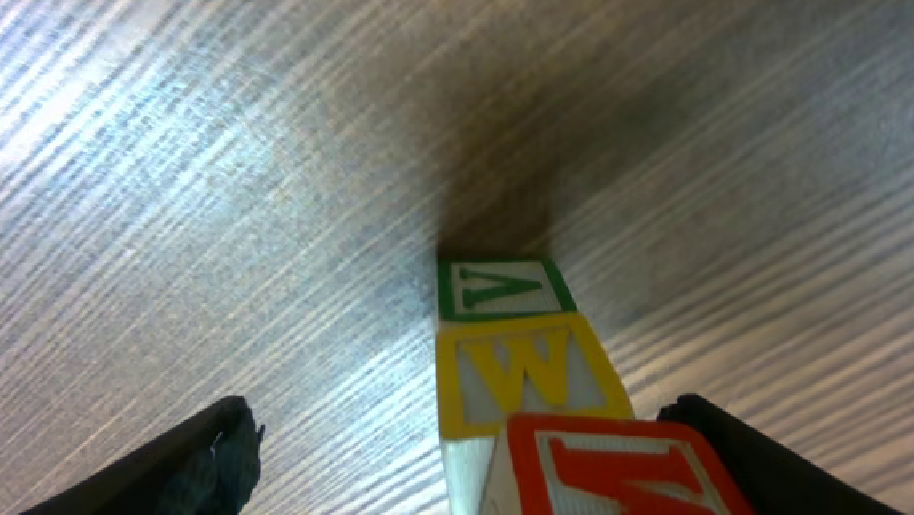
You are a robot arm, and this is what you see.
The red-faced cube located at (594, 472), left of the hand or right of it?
right
